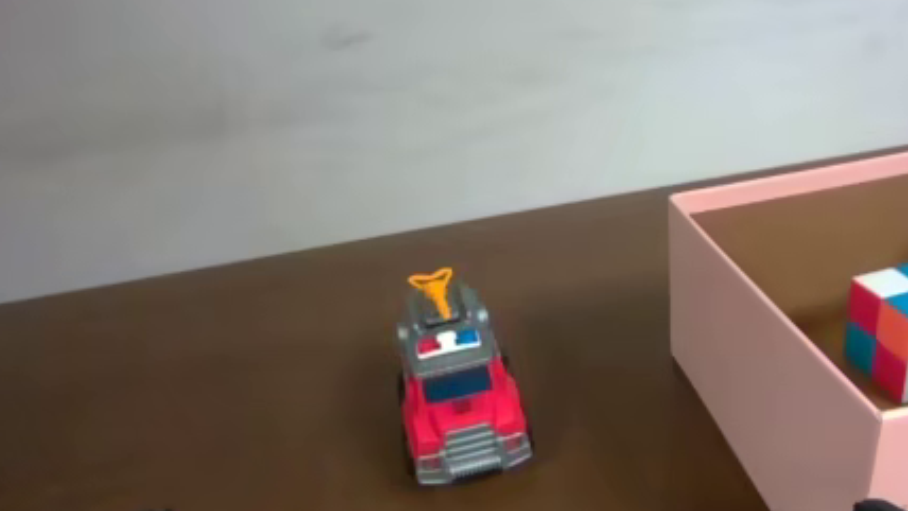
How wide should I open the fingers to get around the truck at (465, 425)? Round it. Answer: 6 cm.
